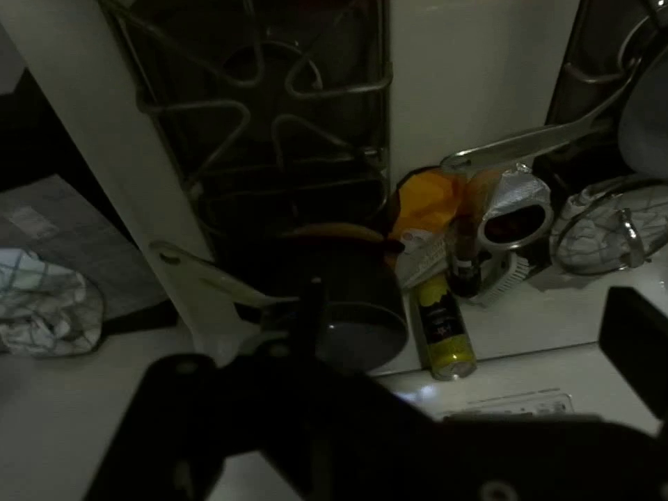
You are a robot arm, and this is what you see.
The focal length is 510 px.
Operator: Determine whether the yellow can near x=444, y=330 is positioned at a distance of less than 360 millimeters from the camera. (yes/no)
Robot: no
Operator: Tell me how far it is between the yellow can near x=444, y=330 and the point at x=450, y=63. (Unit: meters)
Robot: roughly 0.344 meters
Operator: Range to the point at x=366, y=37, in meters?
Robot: roughly 0.439 meters
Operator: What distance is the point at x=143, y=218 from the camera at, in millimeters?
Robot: roughly 564 millimeters
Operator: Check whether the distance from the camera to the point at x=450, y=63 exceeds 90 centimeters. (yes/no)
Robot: no
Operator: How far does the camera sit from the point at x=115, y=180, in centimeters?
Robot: roughly 51.8 centimeters
